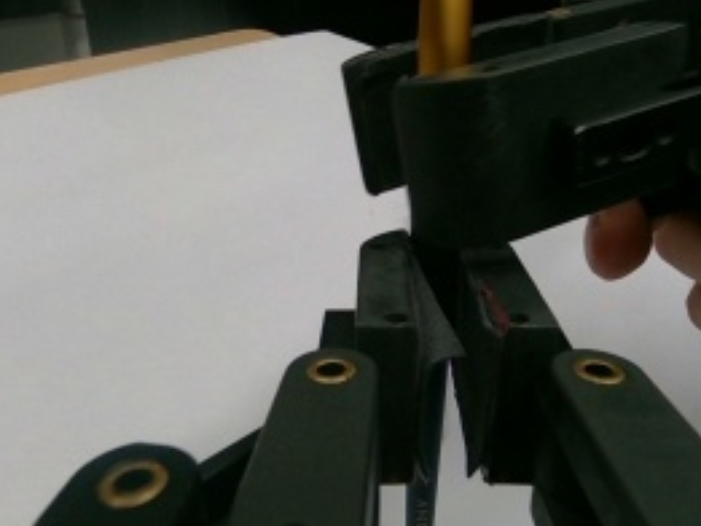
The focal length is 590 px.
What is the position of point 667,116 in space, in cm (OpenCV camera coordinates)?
(4.4, -2.1, 7.9)

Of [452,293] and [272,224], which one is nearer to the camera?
[452,293]

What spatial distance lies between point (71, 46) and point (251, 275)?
168.0 centimetres

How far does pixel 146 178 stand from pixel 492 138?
0.928 ft

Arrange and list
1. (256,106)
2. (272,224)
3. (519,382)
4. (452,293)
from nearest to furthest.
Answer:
(519,382), (452,293), (272,224), (256,106)

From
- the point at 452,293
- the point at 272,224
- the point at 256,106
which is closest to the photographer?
the point at 452,293

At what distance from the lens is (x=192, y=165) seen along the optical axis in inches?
13.53

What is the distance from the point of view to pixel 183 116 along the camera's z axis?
395 millimetres

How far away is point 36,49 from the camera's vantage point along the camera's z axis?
5.231ft

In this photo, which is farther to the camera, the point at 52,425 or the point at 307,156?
the point at 307,156

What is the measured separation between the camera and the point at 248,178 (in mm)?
336

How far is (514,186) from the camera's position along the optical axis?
80 mm

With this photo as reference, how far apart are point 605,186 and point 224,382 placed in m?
0.16

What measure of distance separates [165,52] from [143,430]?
460 mm

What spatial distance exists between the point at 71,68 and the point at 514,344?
1.771 ft

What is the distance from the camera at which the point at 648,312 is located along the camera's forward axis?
10.61 inches

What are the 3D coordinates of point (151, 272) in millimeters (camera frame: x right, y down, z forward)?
(-87, 4, 261)

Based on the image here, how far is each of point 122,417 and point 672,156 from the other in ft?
0.60

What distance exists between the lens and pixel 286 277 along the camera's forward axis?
0.870 ft

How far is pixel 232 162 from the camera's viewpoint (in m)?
0.35

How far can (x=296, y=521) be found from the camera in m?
0.04

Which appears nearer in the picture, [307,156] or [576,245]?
[576,245]

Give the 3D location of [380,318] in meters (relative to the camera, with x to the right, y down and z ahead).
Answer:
(0.004, 0.007, 0.070)
